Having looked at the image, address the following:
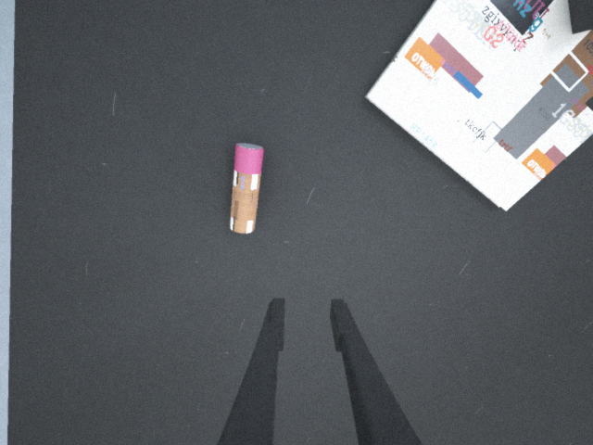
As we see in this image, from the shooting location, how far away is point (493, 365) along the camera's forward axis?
30.9 cm

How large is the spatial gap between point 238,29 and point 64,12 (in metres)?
0.117

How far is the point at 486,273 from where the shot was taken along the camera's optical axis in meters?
0.255

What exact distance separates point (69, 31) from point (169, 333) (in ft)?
0.929

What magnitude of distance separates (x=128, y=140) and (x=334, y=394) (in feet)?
1.194

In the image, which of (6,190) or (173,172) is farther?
(6,190)

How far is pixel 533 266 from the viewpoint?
0.251m

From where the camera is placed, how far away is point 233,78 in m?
0.190

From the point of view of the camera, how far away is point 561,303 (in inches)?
10.57

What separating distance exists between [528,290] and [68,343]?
50.9 centimetres

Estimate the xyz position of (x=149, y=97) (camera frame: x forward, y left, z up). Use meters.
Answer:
(0.196, 0.110, 0.093)

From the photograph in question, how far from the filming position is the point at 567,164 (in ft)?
0.690

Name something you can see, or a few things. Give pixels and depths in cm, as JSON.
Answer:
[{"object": "book", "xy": [493, 90], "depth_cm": 18.1}, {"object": "battery", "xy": [246, 186], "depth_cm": 20.2}]

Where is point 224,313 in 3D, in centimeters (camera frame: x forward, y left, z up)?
(28.4, 7.8, -9.9)

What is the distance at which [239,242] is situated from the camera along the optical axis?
246mm

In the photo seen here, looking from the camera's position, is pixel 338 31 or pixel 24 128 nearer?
pixel 338 31

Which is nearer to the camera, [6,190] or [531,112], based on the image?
[531,112]

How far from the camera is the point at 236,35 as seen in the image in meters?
0.179
